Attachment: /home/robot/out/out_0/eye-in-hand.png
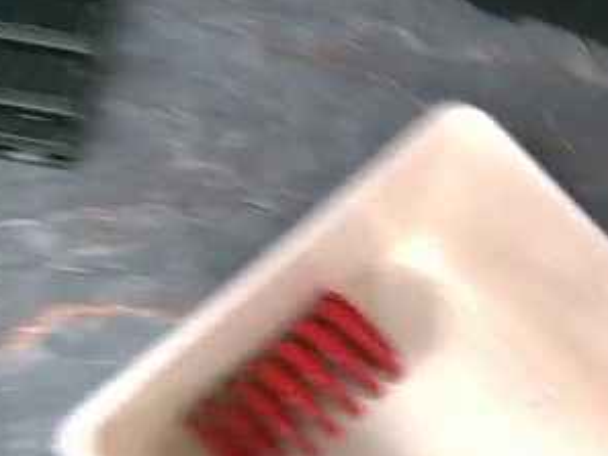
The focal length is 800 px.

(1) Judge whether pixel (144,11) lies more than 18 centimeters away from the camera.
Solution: yep
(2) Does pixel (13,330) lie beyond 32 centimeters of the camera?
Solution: nope
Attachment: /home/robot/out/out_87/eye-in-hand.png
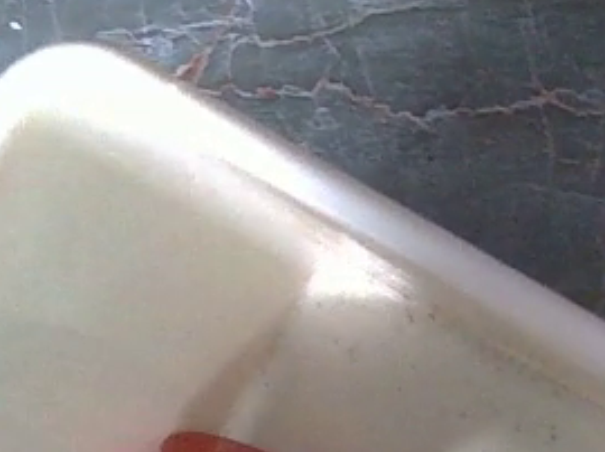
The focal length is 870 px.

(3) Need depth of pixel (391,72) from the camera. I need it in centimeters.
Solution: 14.2
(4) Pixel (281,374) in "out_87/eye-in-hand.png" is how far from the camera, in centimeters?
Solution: 13.5
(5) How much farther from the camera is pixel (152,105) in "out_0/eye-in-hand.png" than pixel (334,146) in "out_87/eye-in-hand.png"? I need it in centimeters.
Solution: 10.7
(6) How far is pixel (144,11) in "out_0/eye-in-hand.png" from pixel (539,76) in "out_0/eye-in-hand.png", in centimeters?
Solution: 12.7
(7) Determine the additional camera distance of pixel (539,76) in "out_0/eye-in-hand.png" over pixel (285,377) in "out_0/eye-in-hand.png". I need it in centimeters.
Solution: 6.2
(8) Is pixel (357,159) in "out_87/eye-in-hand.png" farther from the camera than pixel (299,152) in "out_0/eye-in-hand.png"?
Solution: nope
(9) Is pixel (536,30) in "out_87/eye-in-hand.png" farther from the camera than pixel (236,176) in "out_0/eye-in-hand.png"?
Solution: nope
